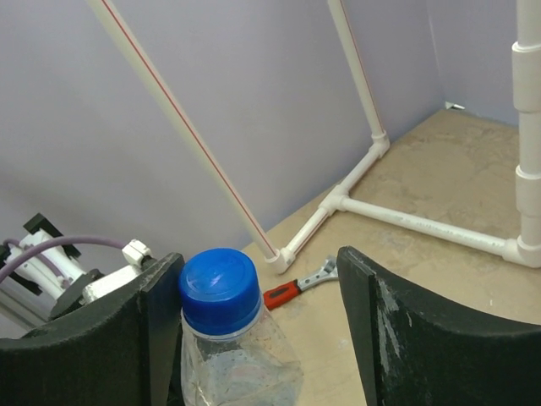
1. How far into the scene is pixel 390,20, counting from the camera? (in inches) Round it.
About 30 inches
2. From the camera's point of view, is pixel 95,134 or pixel 214,222 farther away?
Pixel 214,222
3. Pixel 295,104 closer than pixel 142,297? (Y/N)
N
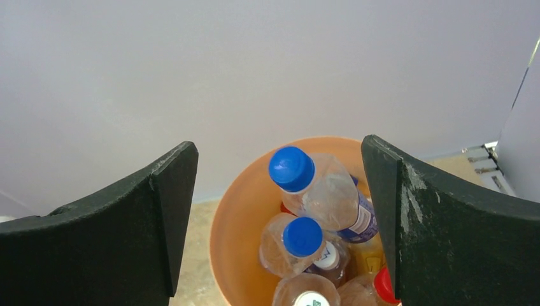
4. How far into the scene is pixel 128,282, counting from the camera? (in inches) Round it.
About 3 inches
5. From the camera's point of view, is pixel 428,283 or pixel 389,174 farther away?
Pixel 389,174
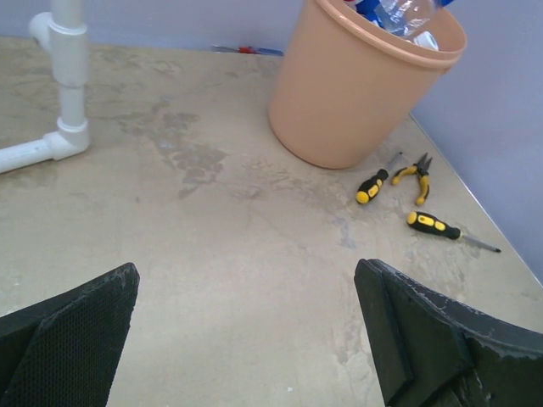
6. How far into the scene is pixel 26,325, counting from the camera? (in inches) Round it.
About 3 inches
